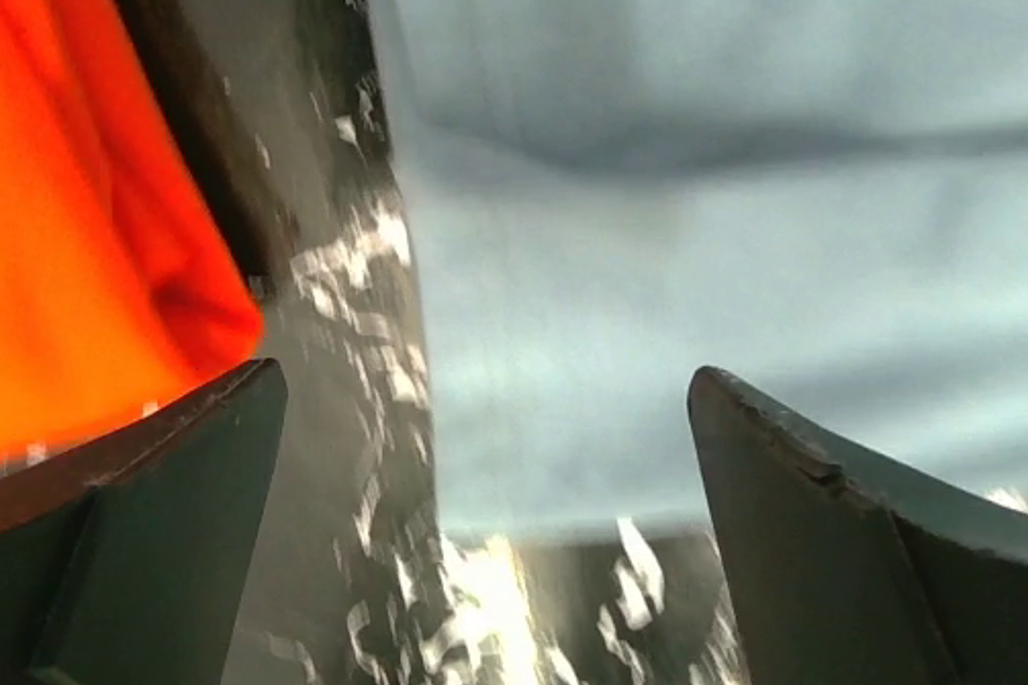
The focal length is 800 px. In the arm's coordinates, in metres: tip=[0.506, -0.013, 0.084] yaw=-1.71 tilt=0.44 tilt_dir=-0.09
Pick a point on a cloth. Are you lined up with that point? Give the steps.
Cloth: at (39, 287)
Going straight down, the gripper lands at: (495, 250)
Error right in the image: about -0.095 m
Error up in the image: about 0.008 m (as if seen from straight overhead; perspective puts the point's pixel below the landing spot)
Image right, in the arm's axes = (cos(yaw), sin(yaw)) = (cos(-1.71), sin(-1.71)) = (-0.139, -0.990)
Image up, in the arm's axes = (-sin(yaw), cos(yaw)) = (0.990, -0.139)
Move = error right * image right + error up * image up = -0.095 * (-0.139, -0.990) + 0.008 * (0.990, -0.139) = (0.021, 0.093) m
New position = tip + move = (0.506, -0.013) + (0.021, 0.093) = (0.527, 0.080) m
Length of the move = sqrt(0.021^2 + 0.093^2) = 0.095 m
Lined up (within 0.02 m)? 0.095 >= 0.02, so no
